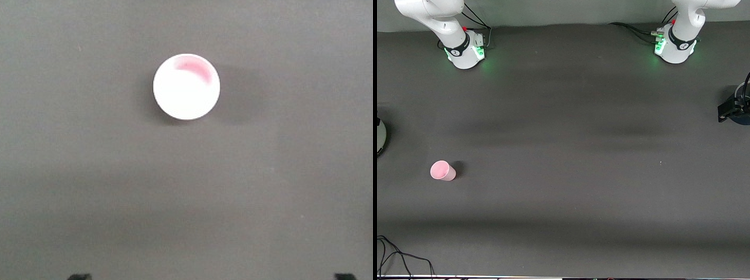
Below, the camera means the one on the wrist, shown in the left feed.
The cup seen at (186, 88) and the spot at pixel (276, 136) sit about 5.6 in from each other.
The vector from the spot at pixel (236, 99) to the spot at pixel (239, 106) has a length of 0.4 in.
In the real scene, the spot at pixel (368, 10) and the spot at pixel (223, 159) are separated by 11.1 in, point to point.
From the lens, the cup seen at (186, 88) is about 21.7 in away.
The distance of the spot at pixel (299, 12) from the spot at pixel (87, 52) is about 11.3 in.
